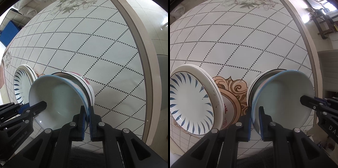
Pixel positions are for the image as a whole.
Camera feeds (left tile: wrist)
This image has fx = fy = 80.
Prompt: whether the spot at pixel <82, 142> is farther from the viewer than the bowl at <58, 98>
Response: Yes

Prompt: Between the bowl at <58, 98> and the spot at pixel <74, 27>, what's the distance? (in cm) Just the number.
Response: 19.3

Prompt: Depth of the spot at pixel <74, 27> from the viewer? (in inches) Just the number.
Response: 7.2

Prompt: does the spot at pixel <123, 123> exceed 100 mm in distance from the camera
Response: Yes

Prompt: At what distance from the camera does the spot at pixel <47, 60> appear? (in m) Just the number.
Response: 0.225

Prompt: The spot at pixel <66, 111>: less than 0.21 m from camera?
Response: Yes

